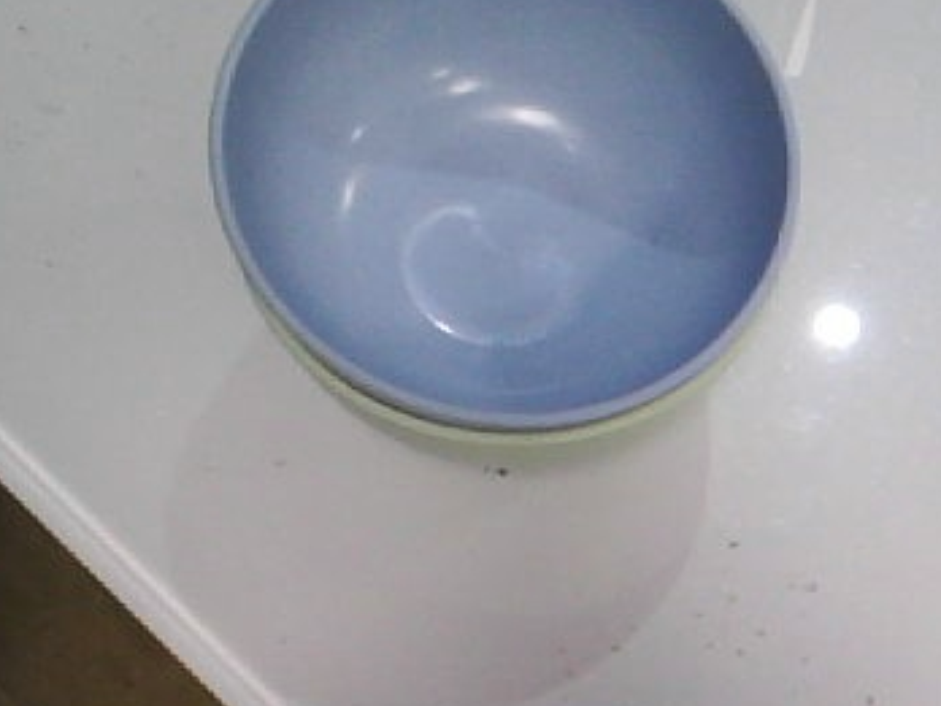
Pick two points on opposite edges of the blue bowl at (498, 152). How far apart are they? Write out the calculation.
Real size: about 13.4 cm
Edges: (214, 177), (793, 177)
Apparent size = 793 - 214 = 579 px
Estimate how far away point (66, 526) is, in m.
0.350
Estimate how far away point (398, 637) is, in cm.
34.2
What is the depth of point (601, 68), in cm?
35.2
